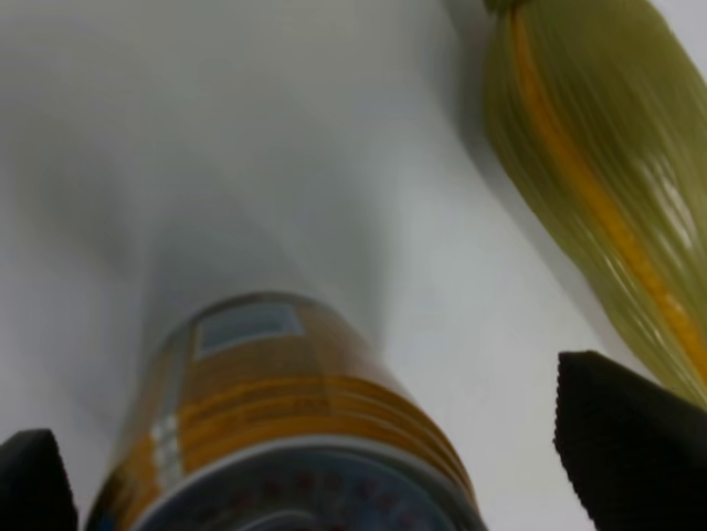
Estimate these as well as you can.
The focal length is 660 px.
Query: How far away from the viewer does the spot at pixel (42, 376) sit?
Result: Looks like 15.2 centimetres.
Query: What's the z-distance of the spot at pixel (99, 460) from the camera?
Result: I'd say 15.8 centimetres.
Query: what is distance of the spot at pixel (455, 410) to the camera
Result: Close to 16.9 centimetres.
